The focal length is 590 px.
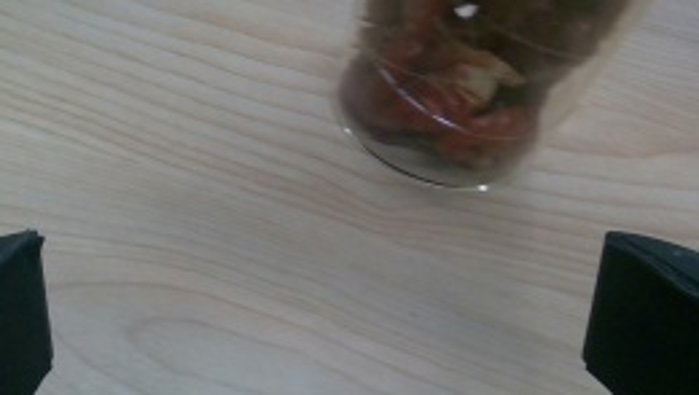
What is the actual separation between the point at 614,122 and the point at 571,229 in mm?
59

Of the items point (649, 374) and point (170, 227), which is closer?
point (649, 374)

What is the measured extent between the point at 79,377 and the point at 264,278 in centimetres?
4.5

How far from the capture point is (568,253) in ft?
0.534

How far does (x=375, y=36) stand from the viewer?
0.155 m

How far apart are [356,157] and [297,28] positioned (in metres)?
0.061

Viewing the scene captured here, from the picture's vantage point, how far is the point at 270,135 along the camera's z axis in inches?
6.40

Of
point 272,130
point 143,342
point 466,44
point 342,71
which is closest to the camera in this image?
point 143,342

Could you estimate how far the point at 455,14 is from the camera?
139 millimetres

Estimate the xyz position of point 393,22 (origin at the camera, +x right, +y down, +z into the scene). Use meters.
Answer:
(0.010, -0.043, 0.150)

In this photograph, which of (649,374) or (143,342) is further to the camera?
(143,342)

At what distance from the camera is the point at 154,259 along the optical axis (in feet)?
0.418

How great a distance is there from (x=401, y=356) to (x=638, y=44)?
0.183m

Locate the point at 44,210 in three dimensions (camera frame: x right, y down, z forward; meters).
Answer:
(-0.071, 0.003, 0.127)

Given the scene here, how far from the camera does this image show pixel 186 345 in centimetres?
11.6

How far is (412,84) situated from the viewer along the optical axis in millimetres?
151

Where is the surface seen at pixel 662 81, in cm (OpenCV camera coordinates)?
(11.4, -4.2, 23.4)

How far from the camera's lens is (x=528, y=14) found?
13.5cm

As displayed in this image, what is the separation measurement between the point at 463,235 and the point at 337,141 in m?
0.043

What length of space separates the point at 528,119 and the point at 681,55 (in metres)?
0.130

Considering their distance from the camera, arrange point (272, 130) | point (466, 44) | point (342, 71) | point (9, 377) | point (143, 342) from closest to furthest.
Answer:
1. point (9, 377)
2. point (143, 342)
3. point (466, 44)
4. point (272, 130)
5. point (342, 71)

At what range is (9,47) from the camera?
0.159 metres

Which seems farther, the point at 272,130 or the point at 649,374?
the point at 272,130
